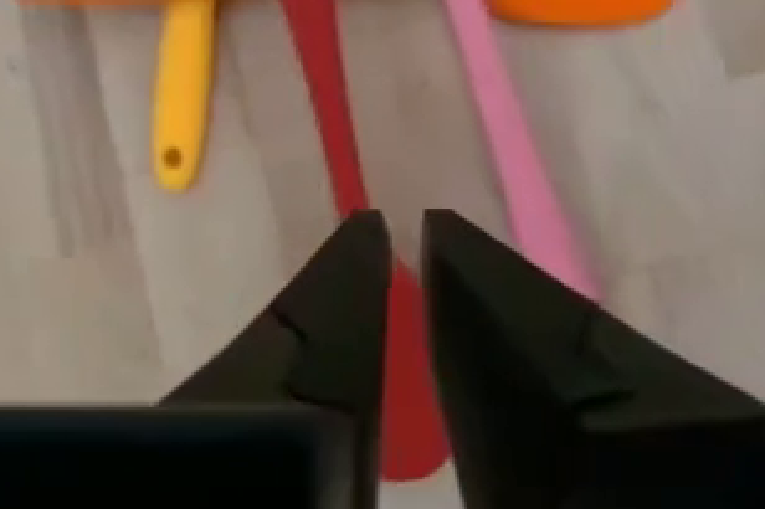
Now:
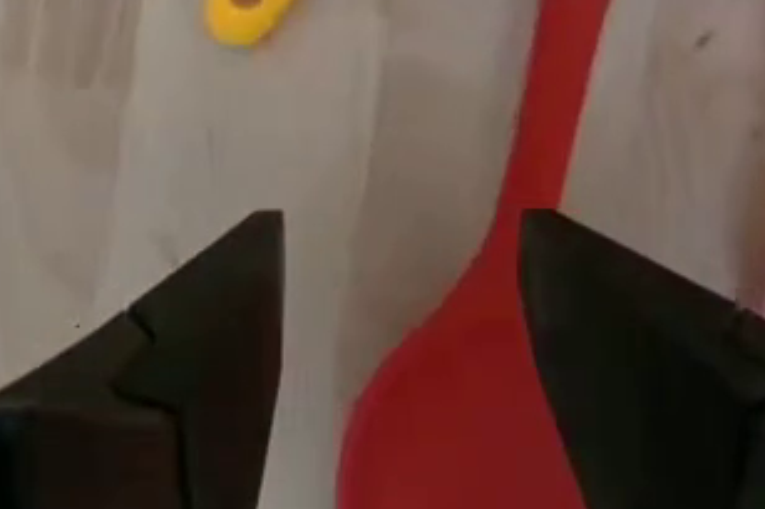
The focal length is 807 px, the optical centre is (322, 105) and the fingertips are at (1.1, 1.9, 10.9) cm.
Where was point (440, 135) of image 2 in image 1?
[310, 193]
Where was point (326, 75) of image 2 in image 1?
[235, 185]
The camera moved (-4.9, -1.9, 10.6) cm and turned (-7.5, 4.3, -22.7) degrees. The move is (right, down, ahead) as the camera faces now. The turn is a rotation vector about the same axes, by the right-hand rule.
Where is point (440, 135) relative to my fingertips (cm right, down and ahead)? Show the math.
Same point in image 1: (310, 193)
Lens distortion: small
Without the rotation = (310, 193) rotated by (7.5, -4.3, 22.7) degrees = (239, 67)
Shift in x = 239 - 440 = -201 px
Pixels from centre = 239 - 322 = -83 px
Depth = (focal length * move right - pixels from centre * move ahead) / shift = (807 * (-4.9) - (-83) * 10.6) / (-201) = (-3954.3 - (-879.8)) / (-201) = -3074.5 / (-201) = 15.3 cm
Right of the camera = (x - centre x) * depth / focal length = (440 - 322) * 15.3 / 807 = 2.2 cm
Down from the camera = (y - centre y) * depth / focal length = (135 - 105) * 15.3 / 807 = 0.6 cm
Offset = (right, down, depth) - fingertips = (2.2, 0.6, 15.3) - (1.1, 1.9, 10.9) = (1.1, -1.3, 4.4) cm
Between the fingers? no
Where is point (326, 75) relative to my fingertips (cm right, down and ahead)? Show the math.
Same point in image 1: (235, 185)
Lens distortion: small
Without the rotation = (235, 185) rotated by (7.5, -4.3, 22.7) degrees = (171, 30)
Shift in x = 171 - 326 = -155 px
Pixels from centre = 171 - 322 = -151 px
Depth = (focal length * move right - pixels from centre * move ahead) / shift = (807 * (-4.9) - (-151) * 10.6) / (-155) = (-3954.3 - (-1600.6)) / (-155) = -2353.7 / (-155) = 15.2 cm
Right of the camera = (x - centre x) * depth / focal length = (326 - 322) * 15.2 / 807 = 0.1 cm
Down from the camera = (y - centre y) * depth / focal length = (75 - 105) * 15.2 / 807 = -0.6 cm
Offset = (right, down, depth) - fingertips = (0.1, -0.6, 15.2) - (1.1, 1.9, 10.9) = (-1.0, -2.5, 4.3) cm
Between the fingers? no
